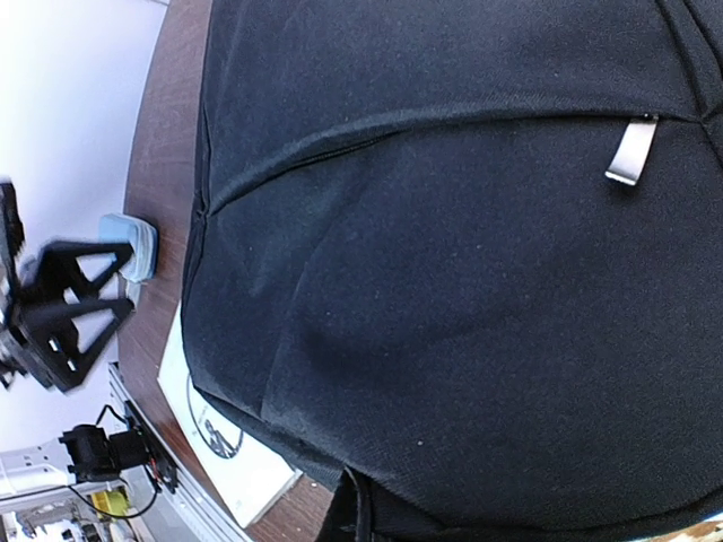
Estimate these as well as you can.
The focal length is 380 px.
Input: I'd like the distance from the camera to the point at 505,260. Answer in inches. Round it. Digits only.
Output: 5
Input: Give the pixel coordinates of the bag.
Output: 452,282
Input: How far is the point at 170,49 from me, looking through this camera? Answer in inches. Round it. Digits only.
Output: 18
